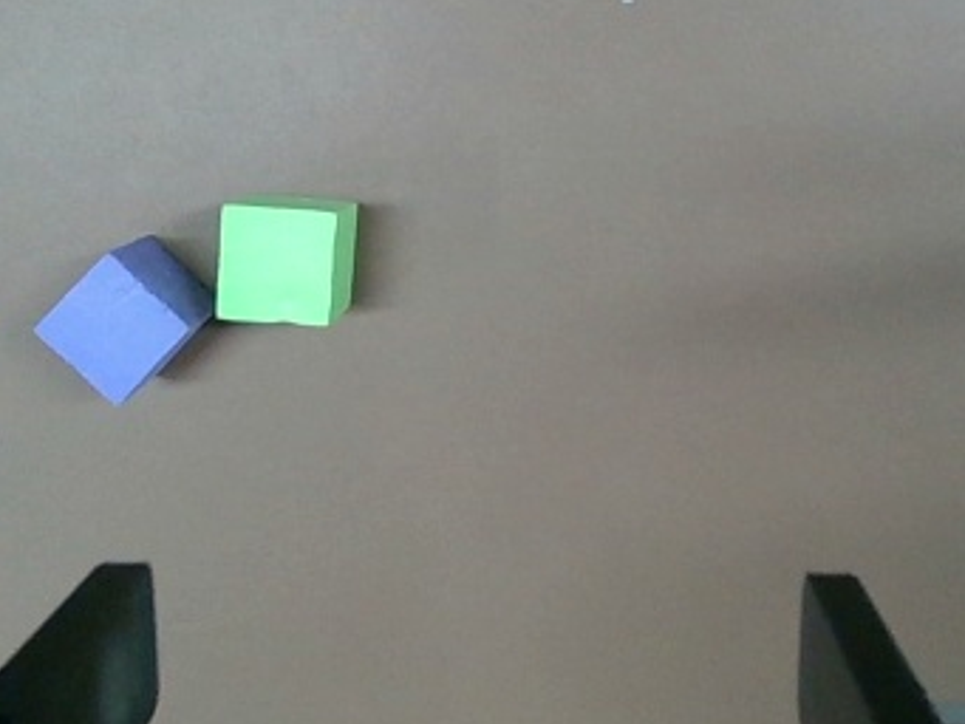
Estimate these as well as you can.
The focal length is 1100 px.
the 3d offset from hand to the green cube in hand frame
(Unit: cm) Roughly is fine. -> 13cm left / 1cm up / 41cm forward
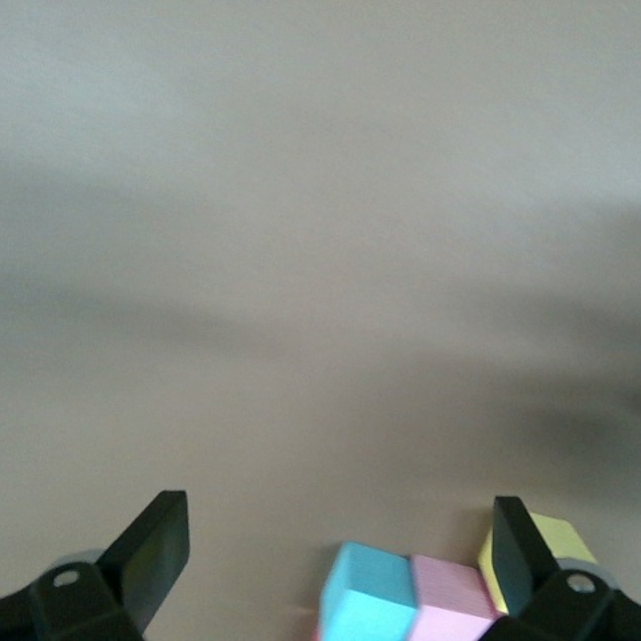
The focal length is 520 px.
the 3d offset from hand to the blue cube in hand frame
(Unit: cm) Roughly is fine. -> 1cm right / 17cm down / 21cm forward
